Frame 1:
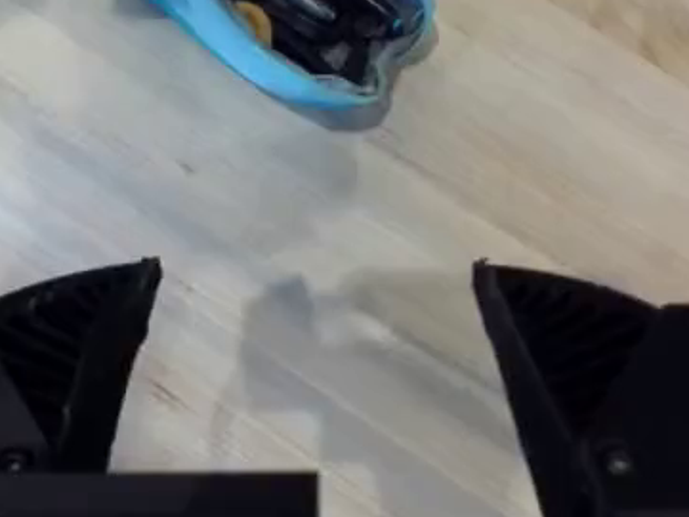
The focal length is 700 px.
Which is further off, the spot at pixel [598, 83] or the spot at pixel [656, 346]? spot at pixel [598, 83]
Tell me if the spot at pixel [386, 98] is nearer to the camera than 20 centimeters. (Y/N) N
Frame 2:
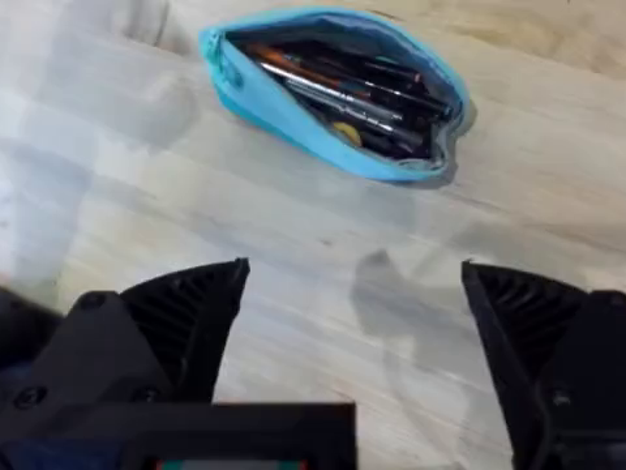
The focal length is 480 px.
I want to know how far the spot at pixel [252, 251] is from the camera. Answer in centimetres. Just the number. 45.8
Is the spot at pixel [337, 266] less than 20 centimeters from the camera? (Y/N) N
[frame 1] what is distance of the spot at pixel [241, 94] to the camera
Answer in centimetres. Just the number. 43.4
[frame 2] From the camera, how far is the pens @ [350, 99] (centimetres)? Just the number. 39.4
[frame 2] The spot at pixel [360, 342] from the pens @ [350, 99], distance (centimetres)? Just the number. 21.3
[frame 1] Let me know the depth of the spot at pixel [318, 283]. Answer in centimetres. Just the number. 43.8
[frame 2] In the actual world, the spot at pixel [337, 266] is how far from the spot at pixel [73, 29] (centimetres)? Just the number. 37.0
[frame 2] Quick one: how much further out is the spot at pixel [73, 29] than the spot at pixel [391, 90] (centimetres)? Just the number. 12.6
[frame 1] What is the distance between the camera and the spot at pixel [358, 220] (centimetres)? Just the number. 43.7
